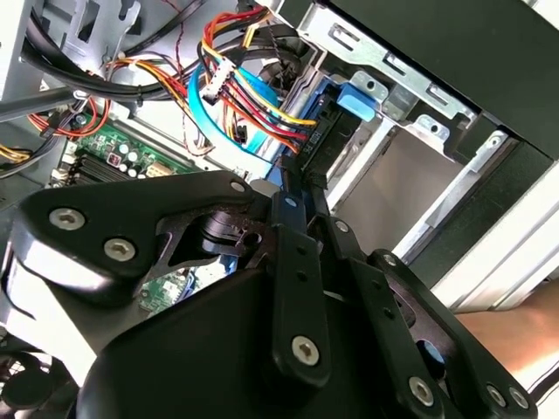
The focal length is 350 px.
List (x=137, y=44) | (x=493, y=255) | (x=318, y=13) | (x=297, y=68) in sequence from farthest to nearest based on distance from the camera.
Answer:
(x=493, y=255), (x=137, y=44), (x=297, y=68), (x=318, y=13)

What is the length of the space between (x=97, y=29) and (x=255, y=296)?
0.791ft

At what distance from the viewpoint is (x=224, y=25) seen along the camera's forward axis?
6.42 inches

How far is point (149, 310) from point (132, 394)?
375mm

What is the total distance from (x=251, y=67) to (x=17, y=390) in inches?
13.97

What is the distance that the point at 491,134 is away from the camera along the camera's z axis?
0.150m

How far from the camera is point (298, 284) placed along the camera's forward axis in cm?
8.0

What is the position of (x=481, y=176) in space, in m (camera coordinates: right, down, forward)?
(0.092, -0.014, 0.156)

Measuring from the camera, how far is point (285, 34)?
23.6 cm

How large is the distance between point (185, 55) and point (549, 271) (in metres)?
0.438

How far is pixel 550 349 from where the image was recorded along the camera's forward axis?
1.220 feet

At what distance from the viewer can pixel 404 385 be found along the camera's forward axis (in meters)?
0.065

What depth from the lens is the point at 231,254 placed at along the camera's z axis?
0.115 m

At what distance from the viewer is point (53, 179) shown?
1.014 feet

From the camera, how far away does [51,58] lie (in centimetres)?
20.1

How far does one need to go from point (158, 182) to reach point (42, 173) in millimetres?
317

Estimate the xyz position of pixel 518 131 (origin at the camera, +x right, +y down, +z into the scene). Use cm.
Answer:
(10.1, -3.2, 14.3)

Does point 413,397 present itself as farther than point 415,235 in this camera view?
No

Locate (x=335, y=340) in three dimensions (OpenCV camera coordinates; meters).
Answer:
(0.013, 0.031, 0.079)

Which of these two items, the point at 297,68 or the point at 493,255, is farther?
the point at 493,255

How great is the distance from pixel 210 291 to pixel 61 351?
0.031 meters

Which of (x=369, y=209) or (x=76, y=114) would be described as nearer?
(x=369, y=209)

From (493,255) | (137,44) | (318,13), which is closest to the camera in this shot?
(318,13)
